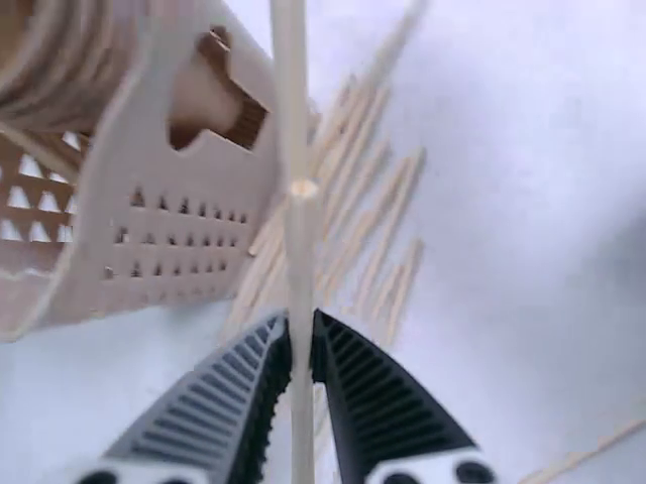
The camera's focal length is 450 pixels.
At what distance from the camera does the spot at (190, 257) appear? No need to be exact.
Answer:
22 centimetres.
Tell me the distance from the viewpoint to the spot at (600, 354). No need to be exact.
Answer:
24 centimetres.
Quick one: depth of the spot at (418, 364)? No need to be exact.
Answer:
27 centimetres.
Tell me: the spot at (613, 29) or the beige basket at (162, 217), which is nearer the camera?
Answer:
The beige basket at (162, 217).
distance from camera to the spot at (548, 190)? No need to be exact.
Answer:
25 centimetres.
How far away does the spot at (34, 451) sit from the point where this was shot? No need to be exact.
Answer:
35 centimetres.
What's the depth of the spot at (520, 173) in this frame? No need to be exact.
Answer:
26 centimetres.
